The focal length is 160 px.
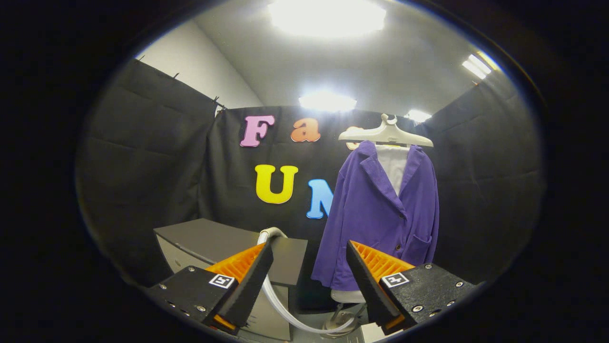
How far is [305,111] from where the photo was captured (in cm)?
121.1

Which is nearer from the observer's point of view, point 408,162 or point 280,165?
point 408,162

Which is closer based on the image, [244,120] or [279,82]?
[244,120]

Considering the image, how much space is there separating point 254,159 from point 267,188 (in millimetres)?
266

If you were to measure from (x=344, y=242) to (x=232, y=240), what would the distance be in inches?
14.71

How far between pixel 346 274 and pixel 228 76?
2325 millimetres

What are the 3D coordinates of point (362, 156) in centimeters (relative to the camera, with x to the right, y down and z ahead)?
(17.2, -7.8, 47.3)

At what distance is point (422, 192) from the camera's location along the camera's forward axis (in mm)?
405

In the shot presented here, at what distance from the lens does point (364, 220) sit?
43.5cm

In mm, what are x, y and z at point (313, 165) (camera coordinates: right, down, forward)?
(35, -101, 1119)

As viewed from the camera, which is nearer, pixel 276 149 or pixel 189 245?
pixel 189 245

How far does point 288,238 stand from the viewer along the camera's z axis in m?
0.543

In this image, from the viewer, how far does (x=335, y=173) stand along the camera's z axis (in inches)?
42.95

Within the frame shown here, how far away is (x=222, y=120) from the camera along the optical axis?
3.506 ft

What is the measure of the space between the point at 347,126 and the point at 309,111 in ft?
1.168

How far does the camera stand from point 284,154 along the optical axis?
1135mm

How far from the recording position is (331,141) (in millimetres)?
1147
